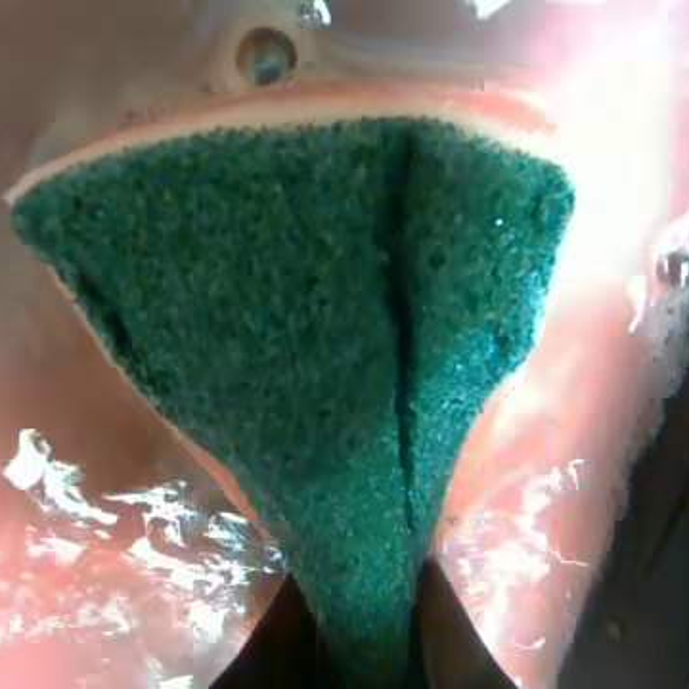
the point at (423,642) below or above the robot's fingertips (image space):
below
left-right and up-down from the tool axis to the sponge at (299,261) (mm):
5 to the left, 53 up
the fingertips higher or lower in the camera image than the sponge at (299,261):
lower
